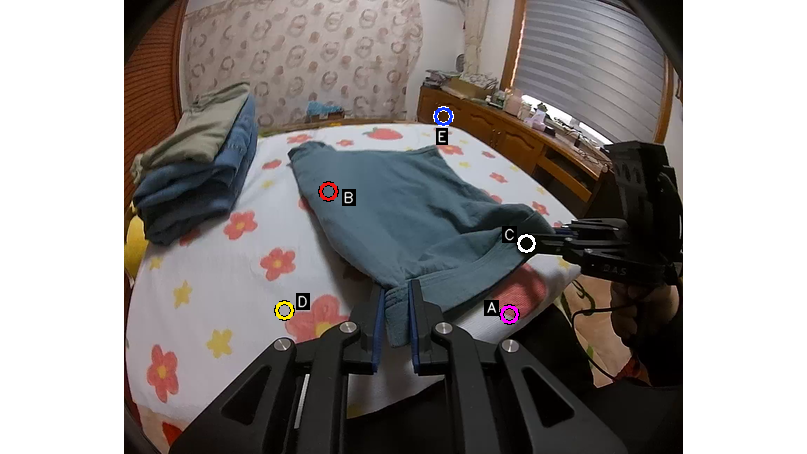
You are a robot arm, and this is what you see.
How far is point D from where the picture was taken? 14.0 cm.
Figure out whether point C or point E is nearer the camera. Point C.
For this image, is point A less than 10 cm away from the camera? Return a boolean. False
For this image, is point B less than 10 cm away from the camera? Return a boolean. False
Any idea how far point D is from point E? 216.9 cm.
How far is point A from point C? 6.5 cm.
